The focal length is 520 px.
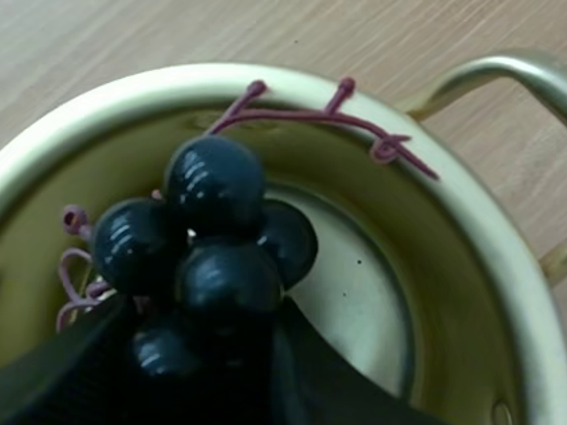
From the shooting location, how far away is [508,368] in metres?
0.123

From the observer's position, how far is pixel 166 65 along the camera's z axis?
0.668ft

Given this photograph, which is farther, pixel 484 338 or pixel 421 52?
pixel 421 52

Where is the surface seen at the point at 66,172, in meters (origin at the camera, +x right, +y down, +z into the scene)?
(-0.058, -0.011, 0.137)

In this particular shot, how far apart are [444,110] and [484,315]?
9.5 cm

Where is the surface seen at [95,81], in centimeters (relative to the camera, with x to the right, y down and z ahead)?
(-7.6, -5.3, 20.4)

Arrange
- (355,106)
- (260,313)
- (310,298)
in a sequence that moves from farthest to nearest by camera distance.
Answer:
(310,298)
(355,106)
(260,313)

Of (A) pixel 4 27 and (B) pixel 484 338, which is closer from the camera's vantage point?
(B) pixel 484 338

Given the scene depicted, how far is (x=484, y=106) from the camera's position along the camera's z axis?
7.75 inches

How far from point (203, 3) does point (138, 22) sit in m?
0.028

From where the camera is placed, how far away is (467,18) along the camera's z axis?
0.653 feet

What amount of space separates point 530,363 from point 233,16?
0.159 m

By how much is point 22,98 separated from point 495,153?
18.8 cm

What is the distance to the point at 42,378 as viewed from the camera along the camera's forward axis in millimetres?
74

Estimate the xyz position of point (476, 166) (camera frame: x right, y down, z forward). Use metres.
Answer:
(0.072, -0.017, 0.196)

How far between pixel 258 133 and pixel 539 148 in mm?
115

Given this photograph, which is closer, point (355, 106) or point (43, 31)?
point (355, 106)

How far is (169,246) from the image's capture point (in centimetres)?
10.5

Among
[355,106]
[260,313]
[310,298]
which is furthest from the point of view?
[310,298]

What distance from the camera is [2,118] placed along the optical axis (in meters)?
0.205

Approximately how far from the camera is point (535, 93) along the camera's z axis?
0.110m

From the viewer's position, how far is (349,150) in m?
0.134

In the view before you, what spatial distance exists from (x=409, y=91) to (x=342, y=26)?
37 mm
